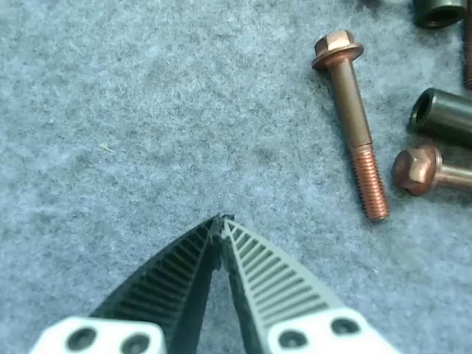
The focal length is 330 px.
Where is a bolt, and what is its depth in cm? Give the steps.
Location: (420, 169)
Edges: (429, 145), (433, 187)
Apparent size = √((433 − 429)² + (187 − 145)²) = 42 px
Physical size ≈ 1.6 cm
Depth = focal length × physical size ÷ apparent size = 330 × 1.6 ÷ 42 = 12.6 cm
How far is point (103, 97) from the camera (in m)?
0.14
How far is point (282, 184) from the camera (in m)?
0.14
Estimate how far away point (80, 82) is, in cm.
14.4
